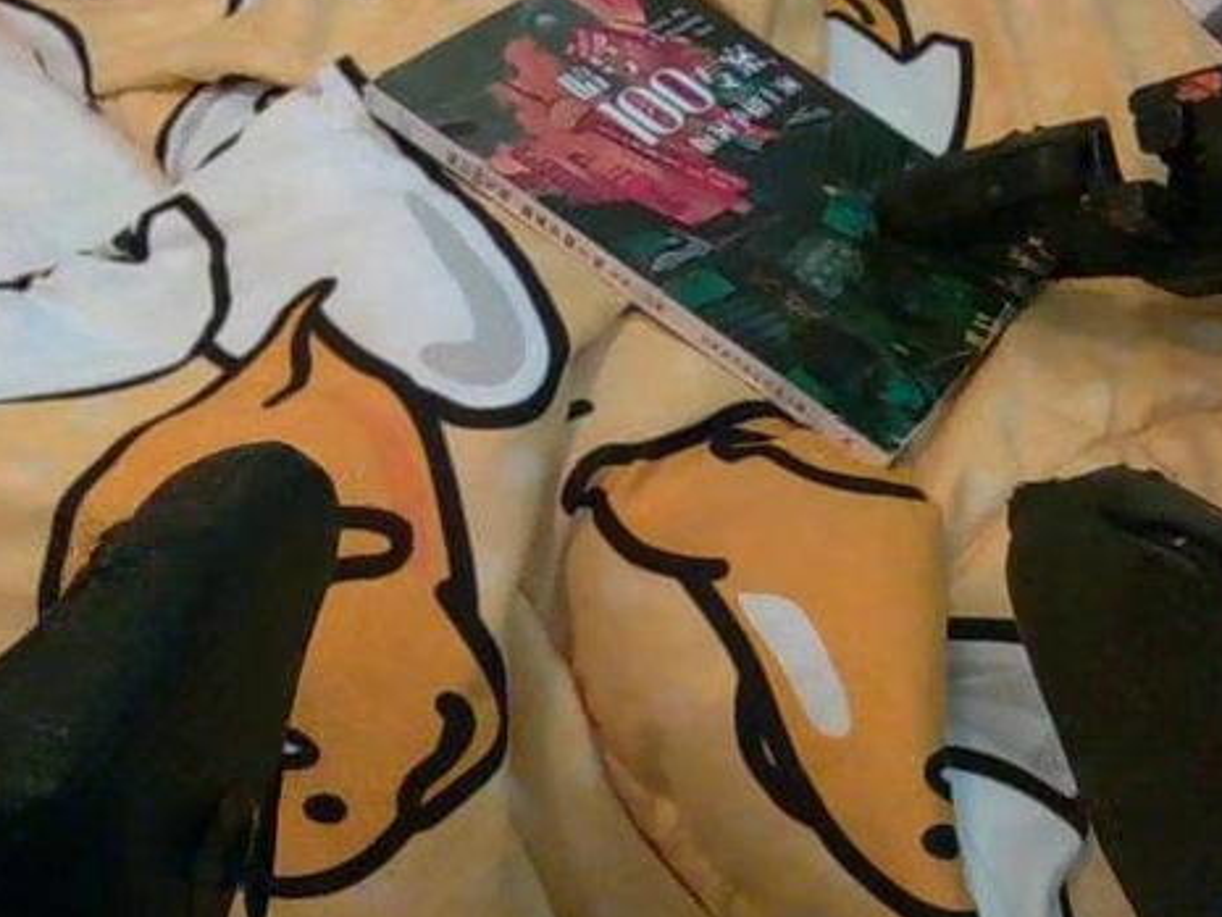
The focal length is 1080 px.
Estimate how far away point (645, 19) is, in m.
0.388
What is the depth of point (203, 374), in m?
0.306
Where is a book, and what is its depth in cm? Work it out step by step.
Position in the image: (608, 111)
Edge pixels: (482, 20), (973, 363)
Size in the image = √((973 - 482)² + (363 - 20)²) = 599 px
Actual size ≈ 19.9 cm
Distance = focal length × actual size / size in the image = 1080 × 19.9 / 599 = 35.9 cm
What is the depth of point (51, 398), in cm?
30.3
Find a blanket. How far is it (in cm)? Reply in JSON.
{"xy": [671, 755], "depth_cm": 26.0}
